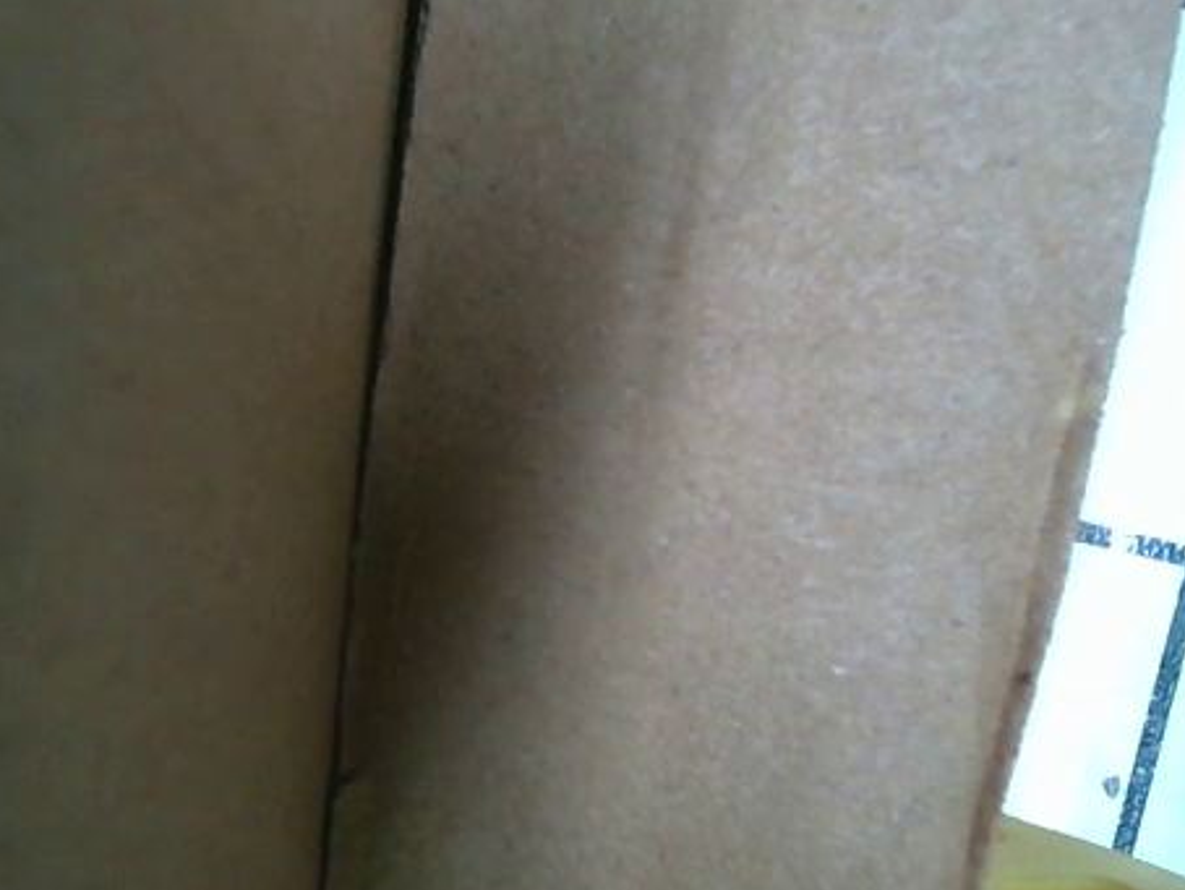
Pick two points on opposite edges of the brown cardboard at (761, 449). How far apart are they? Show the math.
True size ≈ 3.5 cm
Opposite edges: (375, 400), (1077, 489)
Size in pixels = sqrt((1077 - 375)^2 + (489 - 400)^2) = 708 px
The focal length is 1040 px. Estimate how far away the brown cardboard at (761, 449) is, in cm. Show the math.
Depth = focal length * true size / size in pixels = 1040 * 3.5 / 708 = 5.1 cm
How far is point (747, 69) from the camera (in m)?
0.049
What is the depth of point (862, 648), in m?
0.052
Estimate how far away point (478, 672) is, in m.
0.053
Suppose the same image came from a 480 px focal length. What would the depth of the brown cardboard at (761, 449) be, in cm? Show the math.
Depth = focal length * true size / size in pixels = 480 * 3.5 / 708 = 2.4 cm
